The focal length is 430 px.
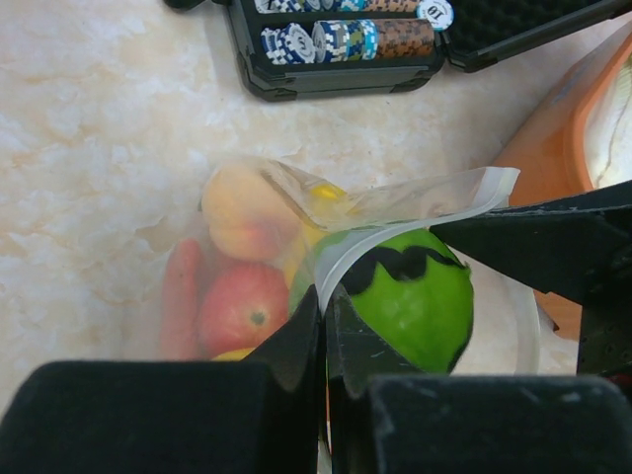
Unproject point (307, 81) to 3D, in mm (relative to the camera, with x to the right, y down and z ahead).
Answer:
(-8, -146, 399)

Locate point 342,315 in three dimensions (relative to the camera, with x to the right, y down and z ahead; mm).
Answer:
(7, 21, 114)

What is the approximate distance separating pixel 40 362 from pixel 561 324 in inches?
19.22

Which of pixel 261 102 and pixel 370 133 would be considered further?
pixel 370 133

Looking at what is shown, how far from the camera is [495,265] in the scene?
0.192 m

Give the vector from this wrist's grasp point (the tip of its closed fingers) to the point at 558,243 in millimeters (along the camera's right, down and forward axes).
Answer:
(94, -17, 20)

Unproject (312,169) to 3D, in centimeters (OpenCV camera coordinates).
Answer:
(-0.3, -6.8, 42.7)

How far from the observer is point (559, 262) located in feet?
0.579

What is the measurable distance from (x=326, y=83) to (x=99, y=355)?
1.016ft

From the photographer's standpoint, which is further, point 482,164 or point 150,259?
point 482,164

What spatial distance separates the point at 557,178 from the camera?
1.093 feet

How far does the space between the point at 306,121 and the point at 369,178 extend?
0.285ft

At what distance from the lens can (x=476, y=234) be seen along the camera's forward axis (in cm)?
18.3

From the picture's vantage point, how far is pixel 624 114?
13.74 inches

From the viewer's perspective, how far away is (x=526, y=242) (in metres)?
0.175

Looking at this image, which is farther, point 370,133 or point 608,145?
point 370,133

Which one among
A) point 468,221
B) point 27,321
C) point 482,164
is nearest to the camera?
point 468,221

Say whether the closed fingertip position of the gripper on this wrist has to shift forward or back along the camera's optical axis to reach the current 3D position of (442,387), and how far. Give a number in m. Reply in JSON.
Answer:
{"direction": "back", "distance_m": 0.116}

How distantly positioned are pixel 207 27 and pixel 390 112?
20.8cm

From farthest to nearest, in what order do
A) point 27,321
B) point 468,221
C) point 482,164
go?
point 482,164 > point 27,321 > point 468,221

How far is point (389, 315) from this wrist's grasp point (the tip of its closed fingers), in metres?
0.027

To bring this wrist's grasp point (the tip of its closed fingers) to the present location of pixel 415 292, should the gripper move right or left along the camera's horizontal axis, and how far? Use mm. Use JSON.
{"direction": "right", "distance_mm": 34}

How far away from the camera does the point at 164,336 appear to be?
0.350 m

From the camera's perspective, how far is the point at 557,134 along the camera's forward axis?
0.339 metres

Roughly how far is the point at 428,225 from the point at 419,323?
0.149 feet

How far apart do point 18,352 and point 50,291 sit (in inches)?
1.89

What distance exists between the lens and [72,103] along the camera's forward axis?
14.57 inches
